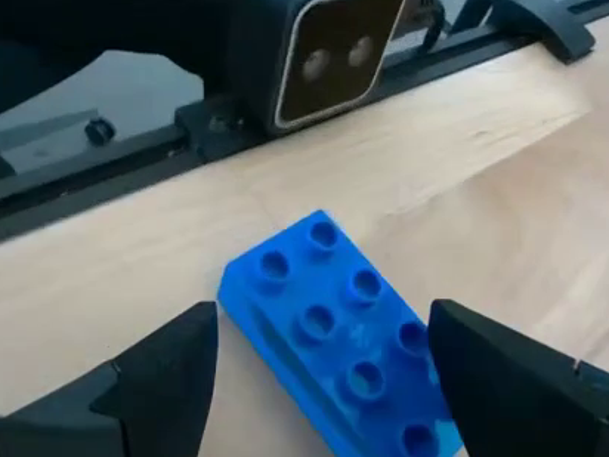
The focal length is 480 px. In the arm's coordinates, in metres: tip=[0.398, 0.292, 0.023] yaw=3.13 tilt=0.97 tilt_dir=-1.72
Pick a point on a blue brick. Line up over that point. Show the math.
Blue brick: pixel (342, 355)
Where the gripper would land: (314, 334)
Error right in the image ≈ 0.008 m
Error up in the image ≈ -0.004 m
Image right, in the arm's axes = (cos(yaw), sin(yaw)) = (cos(3.13), sin(3.13)) = (-1.000, 0.012)
Image up, in the arm's axes = (-sin(yaw), cos(yaw)) = (-0.012, -1.000)
Move = error right · image right + error up · image up = 0.008 · (-1.000, 0.012) + (-0.004) · (-0.012, -1.000) = (-0.008, 0.004) m
Target = tip + move = (0.398, 0.292) + (-0.008, 0.004) = (0.390, 0.296) m
Distance to move = √((-0.008)² + 0.004²) = 0.009 m
Lined up to begin with (within 0.02 m)? 0.009 < 0.02, so yes
